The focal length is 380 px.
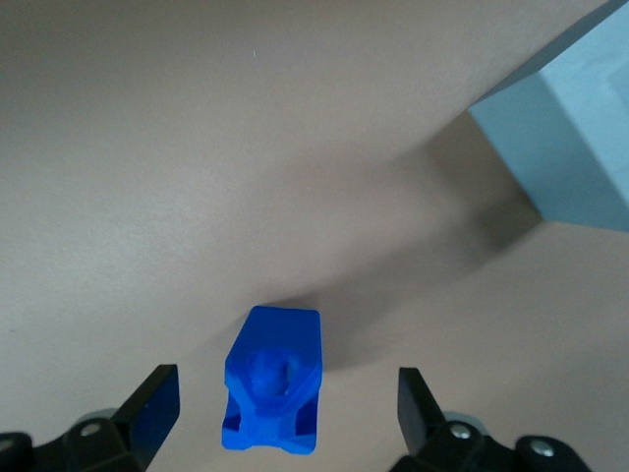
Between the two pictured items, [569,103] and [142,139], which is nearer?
[569,103]

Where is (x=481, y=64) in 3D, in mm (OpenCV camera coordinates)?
(100, -106, 231)

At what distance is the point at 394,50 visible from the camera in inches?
9.02

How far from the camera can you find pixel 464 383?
256mm

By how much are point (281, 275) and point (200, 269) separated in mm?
52

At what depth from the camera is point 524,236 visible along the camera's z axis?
0.245 metres

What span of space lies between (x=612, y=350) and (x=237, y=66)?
1.014ft

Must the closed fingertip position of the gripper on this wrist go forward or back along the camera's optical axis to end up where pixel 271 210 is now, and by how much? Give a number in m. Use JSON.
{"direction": "forward", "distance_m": 0.085}

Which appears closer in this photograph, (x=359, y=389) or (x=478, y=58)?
(x=478, y=58)

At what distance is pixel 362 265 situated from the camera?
0.245 m

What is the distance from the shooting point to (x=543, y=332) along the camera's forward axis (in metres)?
0.253

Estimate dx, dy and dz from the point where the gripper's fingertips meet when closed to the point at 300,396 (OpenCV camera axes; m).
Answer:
(0.002, 0.016, 0.009)

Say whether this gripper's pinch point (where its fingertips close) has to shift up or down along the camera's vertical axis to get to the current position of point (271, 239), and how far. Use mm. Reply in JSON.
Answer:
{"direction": "up", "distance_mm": 52}

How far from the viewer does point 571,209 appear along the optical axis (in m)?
0.212

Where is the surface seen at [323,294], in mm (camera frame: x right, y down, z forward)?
(3, 38, 247)

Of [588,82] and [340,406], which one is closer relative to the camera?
[588,82]

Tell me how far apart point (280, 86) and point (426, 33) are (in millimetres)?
94

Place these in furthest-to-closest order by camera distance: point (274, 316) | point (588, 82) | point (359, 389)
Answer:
1. point (359, 389)
2. point (274, 316)
3. point (588, 82)

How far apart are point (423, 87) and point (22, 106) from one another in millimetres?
246

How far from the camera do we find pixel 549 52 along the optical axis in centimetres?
18.5

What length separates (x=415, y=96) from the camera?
233 mm

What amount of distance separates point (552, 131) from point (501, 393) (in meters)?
0.177

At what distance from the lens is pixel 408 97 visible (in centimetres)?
23.3

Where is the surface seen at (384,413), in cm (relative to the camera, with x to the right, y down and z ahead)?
(4.5, 12.1, 25.8)

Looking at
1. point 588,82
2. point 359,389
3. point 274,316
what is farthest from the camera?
point 359,389

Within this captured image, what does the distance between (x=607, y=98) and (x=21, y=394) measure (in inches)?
14.80

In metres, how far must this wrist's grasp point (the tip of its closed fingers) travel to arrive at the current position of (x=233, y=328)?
0.105
